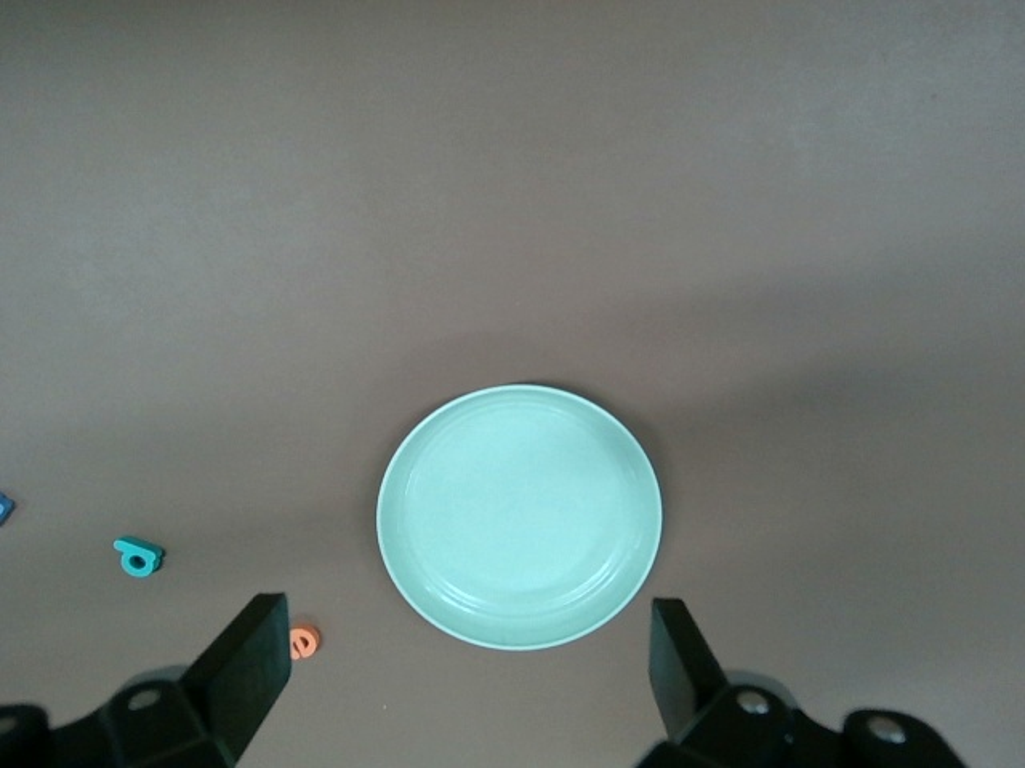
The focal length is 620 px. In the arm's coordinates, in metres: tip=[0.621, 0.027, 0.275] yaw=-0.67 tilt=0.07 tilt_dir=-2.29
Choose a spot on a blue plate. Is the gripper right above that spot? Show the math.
Blue plate: at (521, 503)
Spot straight below the gripper: (497, 403)
Offset right in the image ≈ 0.015 m
Offset up in the image ≈ -0.076 m
Image right, in the arm's axes = (cos(yaw), sin(yaw)) = (cos(-0.67), sin(-0.67)) = (0.784, -0.621)
Image up, in the arm's axes = (-sin(yaw), cos(yaw)) = (0.621, 0.784)
Move = offset right * image right + offset up * image up = 0.015 * (0.784, -0.621) + (-0.076) * (0.621, 0.784) = (-0.035, -0.069) m
Goal = tip + move = (0.621, 0.027) + (-0.035, -0.069) = (0.586, -0.042) m
Length of the move = sqrt((-0.035)^2 + (-0.069)^2) = 0.077 m
Lined up (within 0.02 m)? 0.077 >= 0.02, so no
